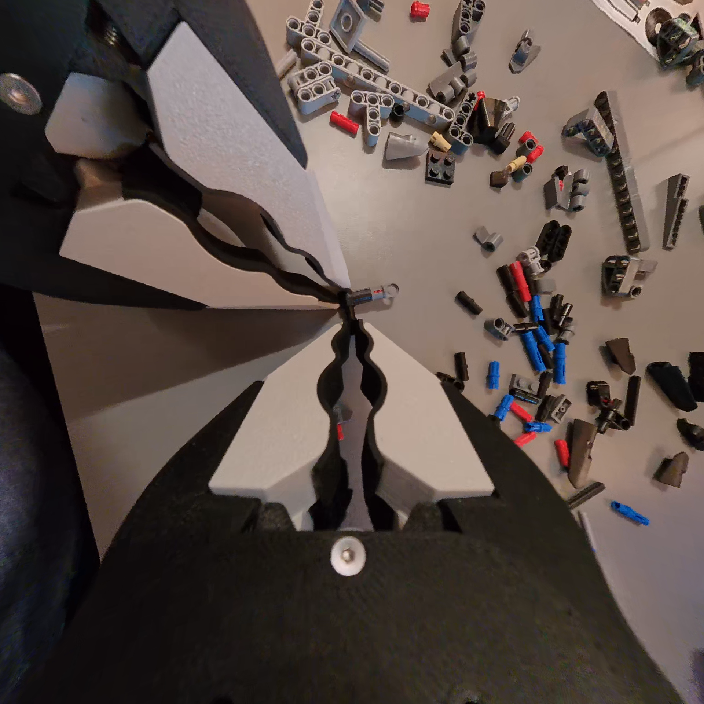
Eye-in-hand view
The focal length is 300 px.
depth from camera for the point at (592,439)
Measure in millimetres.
around 171 mm
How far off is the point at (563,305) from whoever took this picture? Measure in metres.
around 0.178 m
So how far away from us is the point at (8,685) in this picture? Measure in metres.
around 0.127 m
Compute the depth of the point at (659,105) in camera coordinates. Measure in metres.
around 0.200 m
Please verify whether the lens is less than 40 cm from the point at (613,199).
yes
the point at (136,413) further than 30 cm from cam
no
